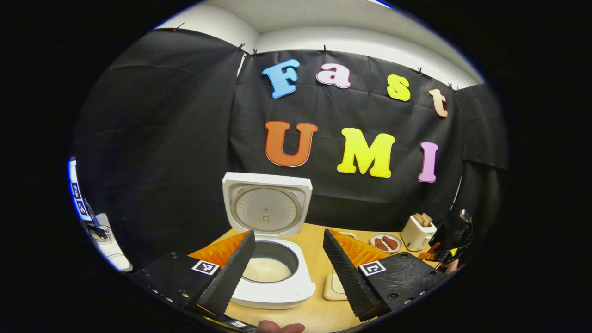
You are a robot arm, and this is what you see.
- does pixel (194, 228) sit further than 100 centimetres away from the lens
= No.
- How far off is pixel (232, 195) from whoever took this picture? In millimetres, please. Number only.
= 344
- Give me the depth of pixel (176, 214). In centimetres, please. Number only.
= 57.3
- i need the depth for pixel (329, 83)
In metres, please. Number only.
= 0.774
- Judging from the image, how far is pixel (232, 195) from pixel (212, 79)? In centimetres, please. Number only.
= 85.5
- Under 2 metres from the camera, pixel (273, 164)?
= Yes.
